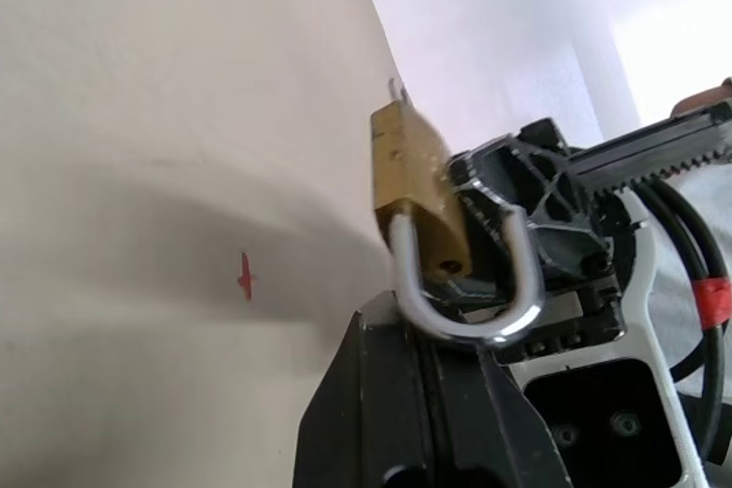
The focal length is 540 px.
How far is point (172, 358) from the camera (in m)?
0.121
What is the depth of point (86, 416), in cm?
9.4
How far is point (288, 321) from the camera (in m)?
0.180
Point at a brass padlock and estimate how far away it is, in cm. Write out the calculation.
Location: (411, 155)
Edges: (394, 101), (433, 278)
Span in the image = √((433 − 394)² + (278 − 101)²) = 181 px
True span ≈ 3.1 cm
Depth = focal length × true span ÷ span in the image = 540 × 3.1 ÷ 181 = 9.2 cm
